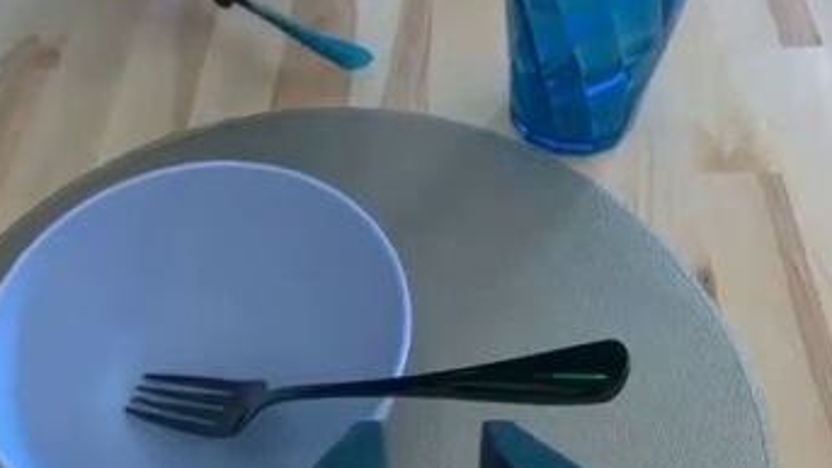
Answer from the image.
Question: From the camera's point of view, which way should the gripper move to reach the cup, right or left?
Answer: right

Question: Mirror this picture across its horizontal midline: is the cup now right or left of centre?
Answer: right

